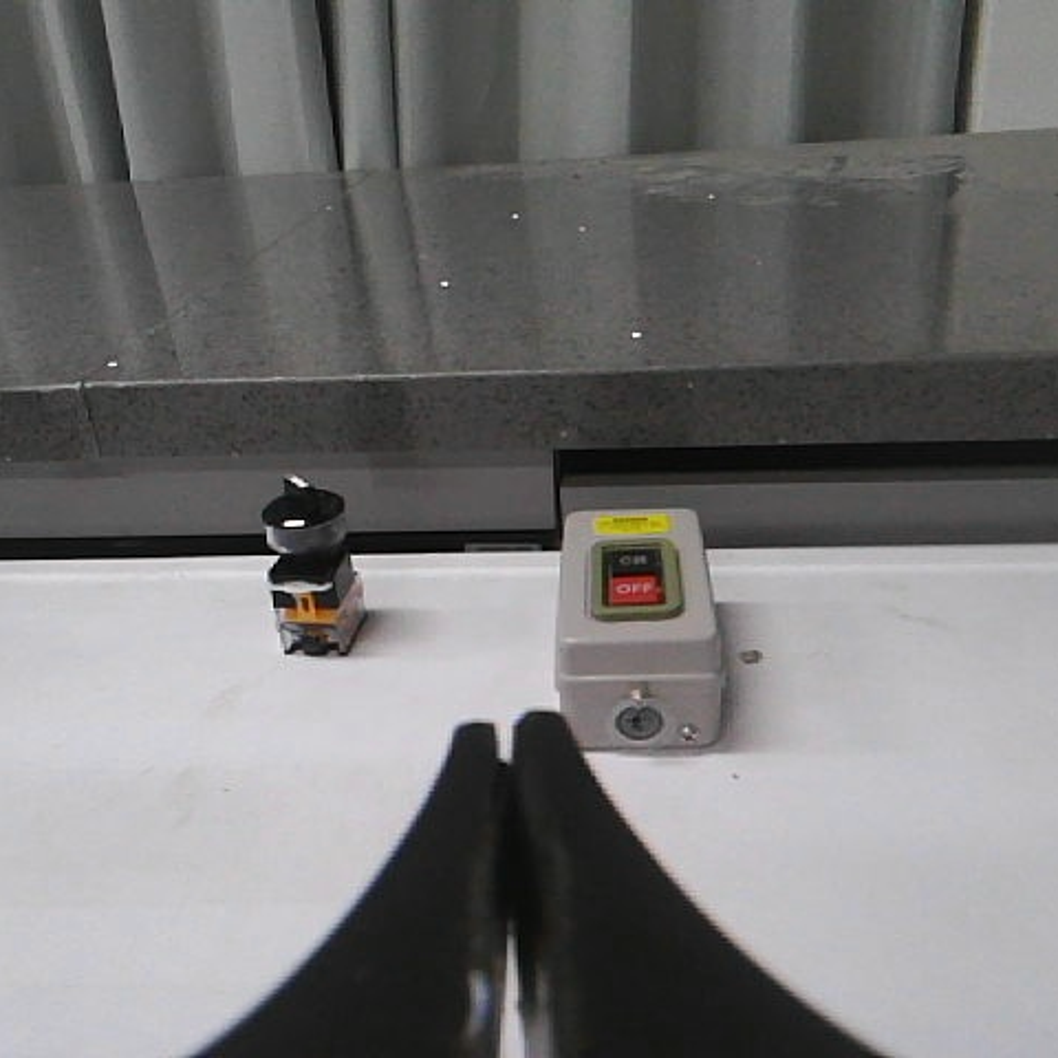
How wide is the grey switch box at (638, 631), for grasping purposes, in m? About 0.057m.
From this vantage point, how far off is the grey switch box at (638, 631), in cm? About 37.7cm.
